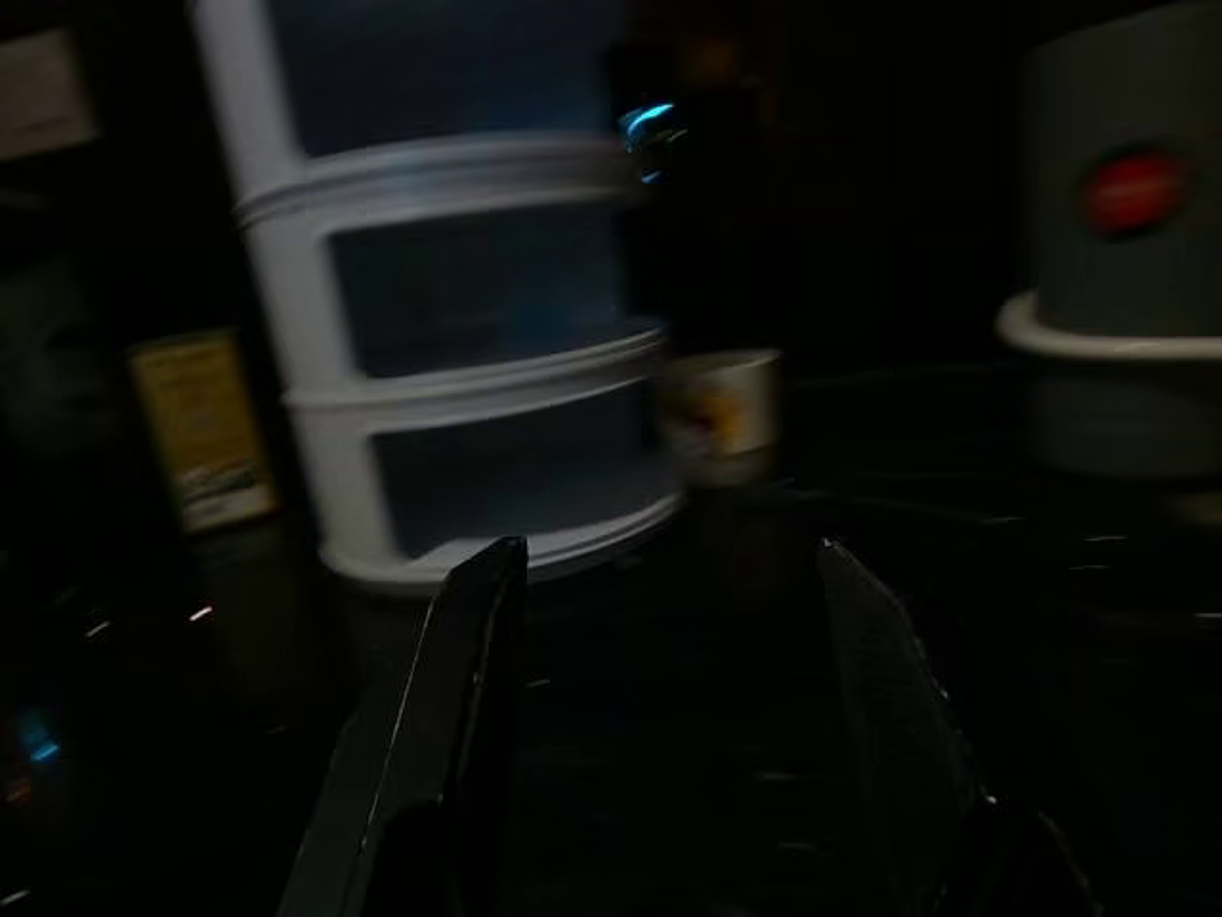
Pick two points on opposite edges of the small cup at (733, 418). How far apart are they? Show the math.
Physical span ~ 7.7 cm
Endpoints: (663, 418), (776, 418)
Span in pixels = 776 - 663 = 113 px
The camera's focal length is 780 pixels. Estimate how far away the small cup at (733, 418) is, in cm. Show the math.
Distance = focal length * physical span / span in pixels = 780 * 7.7 / 113 = 53.2 cm
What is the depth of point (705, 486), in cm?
52.9
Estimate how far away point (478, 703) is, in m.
0.073
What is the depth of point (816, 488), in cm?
50.0
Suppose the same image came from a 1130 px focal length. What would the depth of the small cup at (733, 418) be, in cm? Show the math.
Distance = focal length * physical span / span in pixels = 1130 * 7.7 / 113 = 77.0 cm
